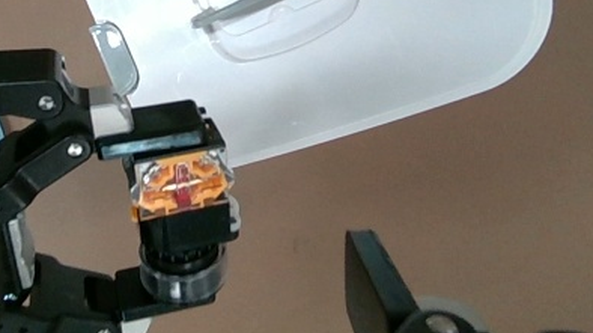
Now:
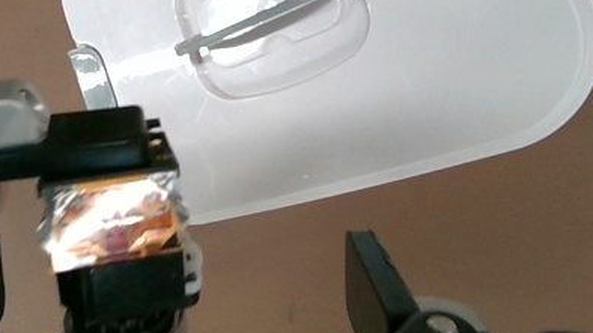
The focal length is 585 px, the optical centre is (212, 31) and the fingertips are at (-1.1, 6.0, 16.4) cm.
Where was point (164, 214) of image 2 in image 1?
[216, 177]
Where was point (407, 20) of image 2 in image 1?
out of view
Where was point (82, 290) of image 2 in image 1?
[156, 231]
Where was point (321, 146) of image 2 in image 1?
[319, 98]
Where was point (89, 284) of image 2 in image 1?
[164, 228]
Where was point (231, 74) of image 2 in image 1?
[240, 41]
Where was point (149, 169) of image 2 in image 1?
[206, 147]
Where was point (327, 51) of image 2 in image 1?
[324, 17]
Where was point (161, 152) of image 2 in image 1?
[212, 134]
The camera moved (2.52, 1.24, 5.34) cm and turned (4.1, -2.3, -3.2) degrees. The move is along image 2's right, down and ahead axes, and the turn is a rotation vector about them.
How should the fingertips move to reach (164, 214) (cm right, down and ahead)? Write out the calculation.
Match in image 1: (216, 177)
Lens distortion: small
With the camera's turn undone = (216, 177) rotated by (-4.1, 2.3, 3.2) degrees = (230, 223)
Parallax in x = 230 − 164 = 66 px
Pixels from centre = 230 − 212 = 18 px
Depth = (focal length × move right − pixels from centre × move ahead) ÷ parallax = (585 × 2.52 − 18 × 5.34) ÷ 66 = (1474.2 − 96.12) ÷ 66 = 1378.08 ÷ 66 = 20.9 cm
Right of the camera = (x − centre x) × depth ÷ focal length = (164 − 212) × 20.9 ÷ 585 = -1.7 cm
Down from the camera = (y − centre y) × depth ÷ focal length = (214 − 31) × 20.9 ÷ 585 = 6.5 cm
From the fingertips = (right, down, depth) − fingertips = (-1.7, 6.5, 20.9) − (-1.1, 6.0, 16.4) = (-0.6, 0.5, 4.5) cm
Between the fingers? no
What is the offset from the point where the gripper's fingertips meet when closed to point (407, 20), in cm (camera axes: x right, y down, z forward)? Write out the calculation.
Match in image 1: out of view, so can't triangulate
Depth ≈ 32.3 cm
Right of the camera = (x − centre x) × depth ÷ focal length = (407 − 212) × 32.3 ÷ 585 = 10.8 cm
Down from the camera = (y − centre y) × depth ÷ focal length = (20 − 31) × 32.3 ÷ 585 = -0.6 cm
From the fingertips = (right, down, depth) − fingertips = (10.8, -0.6, 32.3) − (-1.1, 6.0, 16.4) = (11.9, -6.6, 15.9) cm
Between the fingers? no
